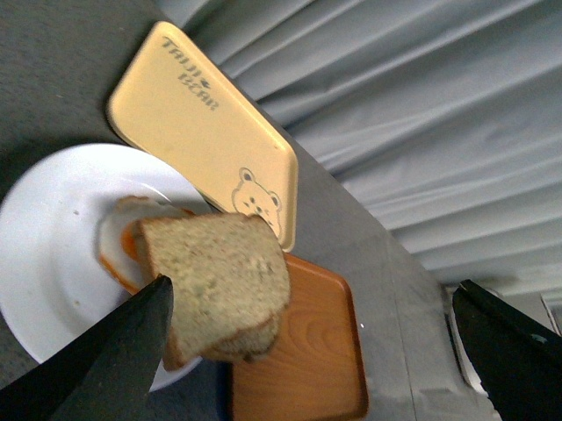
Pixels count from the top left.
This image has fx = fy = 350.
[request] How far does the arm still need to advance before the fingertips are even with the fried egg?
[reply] Approx. 15.1 centimeters
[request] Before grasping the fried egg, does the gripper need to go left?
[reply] Yes
